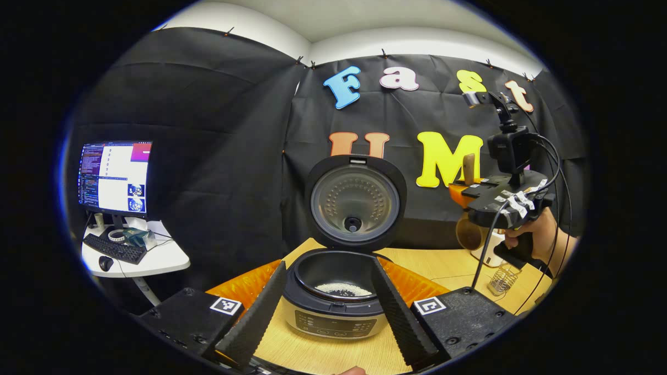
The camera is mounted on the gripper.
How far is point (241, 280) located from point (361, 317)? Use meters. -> 0.168 m
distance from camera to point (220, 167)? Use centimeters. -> 68.4 cm
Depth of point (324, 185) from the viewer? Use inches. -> 13.9 in
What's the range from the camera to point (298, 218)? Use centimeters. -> 94.1 cm
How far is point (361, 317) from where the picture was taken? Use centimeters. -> 16.3 cm
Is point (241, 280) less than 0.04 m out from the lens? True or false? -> false
